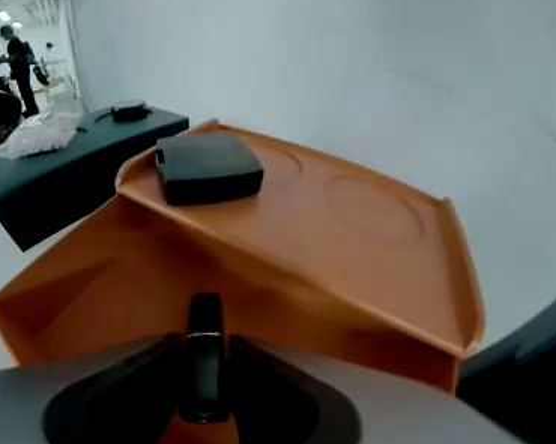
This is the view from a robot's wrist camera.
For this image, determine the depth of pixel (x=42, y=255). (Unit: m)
That's 0.087 meters.
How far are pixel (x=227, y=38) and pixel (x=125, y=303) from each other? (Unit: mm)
Just about 425 millimeters.
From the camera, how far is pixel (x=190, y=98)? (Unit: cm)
47.0 centimeters from the camera.
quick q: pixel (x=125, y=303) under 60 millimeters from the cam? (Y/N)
N
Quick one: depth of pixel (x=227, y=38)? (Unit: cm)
32.5 centimeters.
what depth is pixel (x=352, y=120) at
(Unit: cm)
Estimated at 26.3 centimeters.
